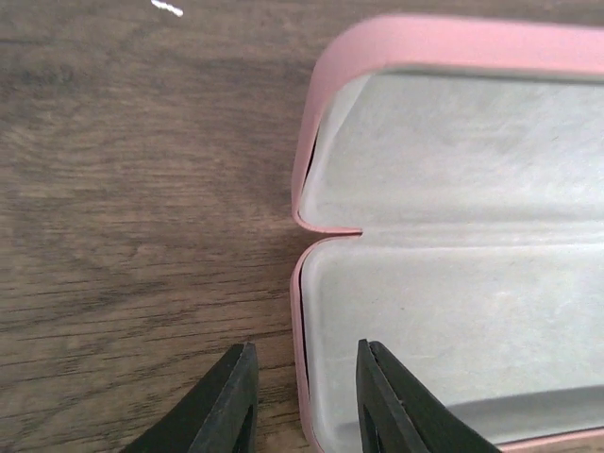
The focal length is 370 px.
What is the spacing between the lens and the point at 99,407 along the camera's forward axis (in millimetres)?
109

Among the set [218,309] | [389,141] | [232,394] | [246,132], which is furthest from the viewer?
[246,132]

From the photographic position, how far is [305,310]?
4.63 inches

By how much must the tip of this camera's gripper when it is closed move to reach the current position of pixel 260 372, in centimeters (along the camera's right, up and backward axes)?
(-1.5, -1.1, -2.4)

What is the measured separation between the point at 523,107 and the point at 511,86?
0.46 inches

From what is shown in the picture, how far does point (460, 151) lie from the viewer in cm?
10.7

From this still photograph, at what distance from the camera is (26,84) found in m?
0.140

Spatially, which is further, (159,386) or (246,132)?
(246,132)

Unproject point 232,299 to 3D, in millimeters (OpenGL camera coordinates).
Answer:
(-25, -24, -126)

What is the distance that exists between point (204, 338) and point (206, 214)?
0.043 metres

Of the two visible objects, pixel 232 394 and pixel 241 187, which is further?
pixel 241 187

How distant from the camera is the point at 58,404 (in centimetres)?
10.7

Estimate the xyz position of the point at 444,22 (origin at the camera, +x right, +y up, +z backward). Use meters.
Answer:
(0.026, 0.039, -0.069)

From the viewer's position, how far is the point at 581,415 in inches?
4.70

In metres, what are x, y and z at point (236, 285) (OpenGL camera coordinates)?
(-0.024, -0.019, -0.128)

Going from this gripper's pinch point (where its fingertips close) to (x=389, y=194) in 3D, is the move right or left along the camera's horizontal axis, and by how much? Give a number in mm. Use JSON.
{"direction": "right", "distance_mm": 27}

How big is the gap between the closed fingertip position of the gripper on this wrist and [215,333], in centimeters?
4.0

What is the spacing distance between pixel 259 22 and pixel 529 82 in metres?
0.129

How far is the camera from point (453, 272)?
0.449 feet

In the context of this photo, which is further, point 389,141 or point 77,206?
point 77,206

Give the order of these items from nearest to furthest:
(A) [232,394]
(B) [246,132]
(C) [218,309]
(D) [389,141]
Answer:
(A) [232,394] → (D) [389,141] → (C) [218,309] → (B) [246,132]

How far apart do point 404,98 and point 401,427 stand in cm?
6.6

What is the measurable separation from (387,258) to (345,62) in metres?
0.078

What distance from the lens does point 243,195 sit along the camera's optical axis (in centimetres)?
13.9

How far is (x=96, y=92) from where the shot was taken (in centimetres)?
14.4

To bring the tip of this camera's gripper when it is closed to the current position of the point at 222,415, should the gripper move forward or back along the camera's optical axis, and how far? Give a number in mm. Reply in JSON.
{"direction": "back", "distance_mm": 33}

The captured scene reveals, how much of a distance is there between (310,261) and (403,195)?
0.038 metres
